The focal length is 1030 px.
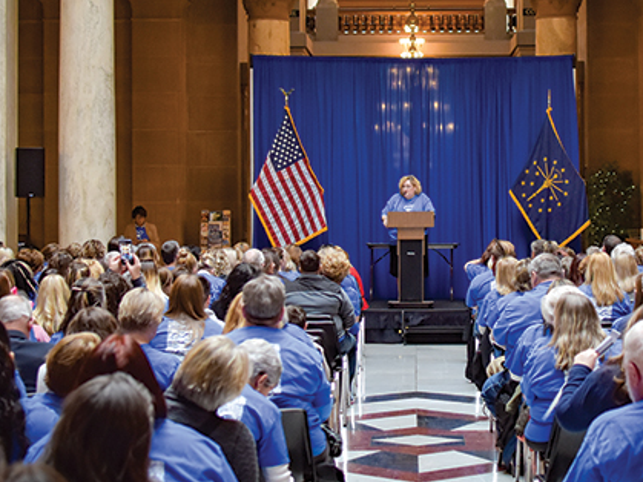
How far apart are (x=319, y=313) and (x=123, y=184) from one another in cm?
1069

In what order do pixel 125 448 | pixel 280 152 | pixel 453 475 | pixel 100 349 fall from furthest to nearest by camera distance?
pixel 280 152 > pixel 453 475 > pixel 100 349 > pixel 125 448

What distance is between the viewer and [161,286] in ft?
23.2

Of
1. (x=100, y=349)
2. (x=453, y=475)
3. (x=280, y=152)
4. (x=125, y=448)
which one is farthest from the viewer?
(x=280, y=152)

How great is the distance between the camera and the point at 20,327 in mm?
4579

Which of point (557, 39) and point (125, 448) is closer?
point (125, 448)

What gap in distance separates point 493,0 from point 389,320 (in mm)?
13446

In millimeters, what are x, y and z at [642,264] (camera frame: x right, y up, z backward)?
(2868, -214, -9015)

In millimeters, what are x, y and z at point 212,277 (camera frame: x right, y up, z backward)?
(-844, -281, -8135)

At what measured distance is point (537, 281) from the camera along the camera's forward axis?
6697mm

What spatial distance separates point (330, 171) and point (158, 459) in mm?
12991

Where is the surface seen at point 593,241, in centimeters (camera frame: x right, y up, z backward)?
(425, -1, -1583)

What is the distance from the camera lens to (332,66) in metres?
15.3

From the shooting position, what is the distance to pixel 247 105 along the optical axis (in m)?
17.2

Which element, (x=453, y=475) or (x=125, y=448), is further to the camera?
(x=453, y=475)

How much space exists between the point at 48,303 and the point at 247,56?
40.8 ft

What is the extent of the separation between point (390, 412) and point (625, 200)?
30.0ft

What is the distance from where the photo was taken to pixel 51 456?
2.12 m

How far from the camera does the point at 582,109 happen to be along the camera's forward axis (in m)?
16.7

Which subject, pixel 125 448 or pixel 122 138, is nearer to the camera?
pixel 125 448

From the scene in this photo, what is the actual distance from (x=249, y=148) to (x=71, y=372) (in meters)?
14.3

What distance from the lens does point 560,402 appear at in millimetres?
3767

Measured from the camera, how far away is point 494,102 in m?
15.3
